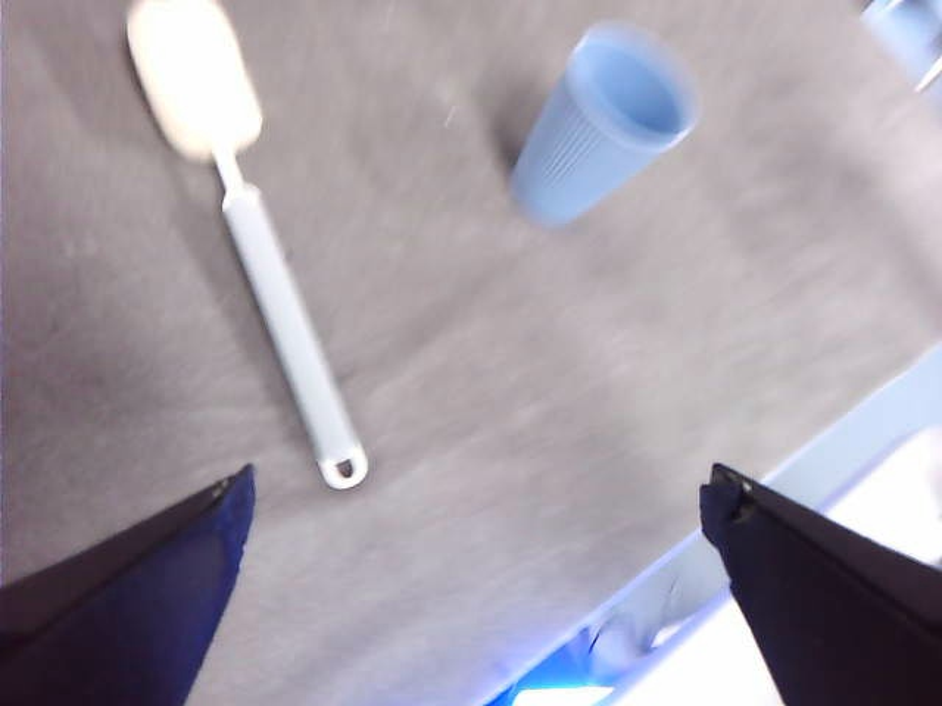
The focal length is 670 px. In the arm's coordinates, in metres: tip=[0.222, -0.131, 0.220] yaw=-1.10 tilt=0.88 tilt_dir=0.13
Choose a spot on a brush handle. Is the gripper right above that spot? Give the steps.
Brush handle: at (339, 449)
Where the gripper would land: (312, 599)
Offset right in the image ≈ 0.004 m
Offset up in the image ≈ 0.070 m
Image right, in the arm's axes = (cos(yaw), sin(yaw)) = (cos(-1.10), sin(-1.10)) = (0.454, -0.891)
Image up, in the arm's axes = (-sin(yaw), cos(yaw)) = (0.891, 0.454)
Move = offset right * image right + offset up * image up = 0.004 * (0.454, -0.891) + 0.070 * (0.891, 0.454) = (0.064, 0.028) m
Goal = tip + move = (0.222, -0.131) + (0.064, 0.028) = (0.286, -0.103) m
Length of the move = sqrt(0.064^2 + 0.028^2) = 0.070 m
Lined up (within 0.02 m)? 0.070 >= 0.02, so no
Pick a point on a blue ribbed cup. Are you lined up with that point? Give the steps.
Blue ribbed cup: at (620, 106)
Where the gripper would land: (312, 599)
Offset right in the image ≈ 0.151 m
Offset up in the image ≈ 0.295 m
Image right, in the arm's axes = (cos(yaw), sin(yaw)) = (cos(-1.10), sin(-1.10)) = (0.454, -0.891)
Image up, in the arm's axes = (-sin(yaw), cos(yaw)) = (0.891, 0.454)
Move = offset right * image right + offset up * image up = 0.151 * (0.454, -0.891) + 0.295 * (0.891, 0.454) = (0.331, -0.001) m
Goal = tip + move = (0.222, -0.131) + (0.331, -0.001) = (0.553, -0.132) m
Length of the move = sqrt(0.331^2 + (-0.001)^2) = 0.331 m
Lined up (within 0.02 m)? 0.331 >= 0.02, so no
